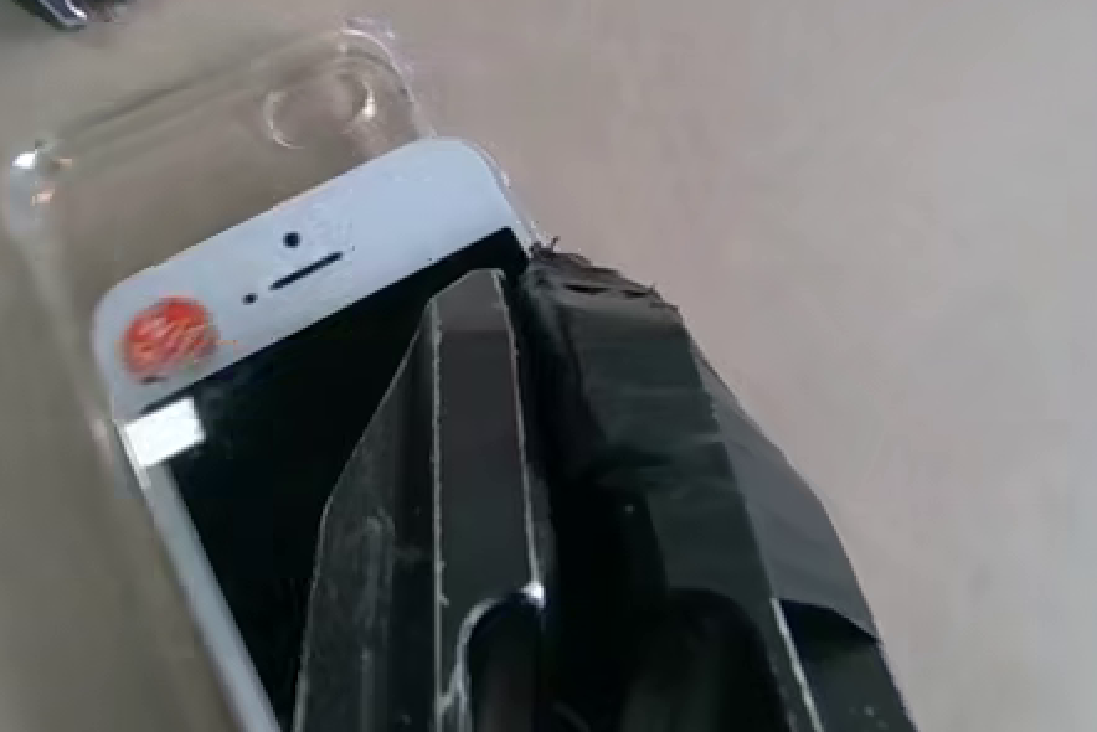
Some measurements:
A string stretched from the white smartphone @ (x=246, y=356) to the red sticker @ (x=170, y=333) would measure 1.0 cm.
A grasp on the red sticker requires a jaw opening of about 1.2 cm.
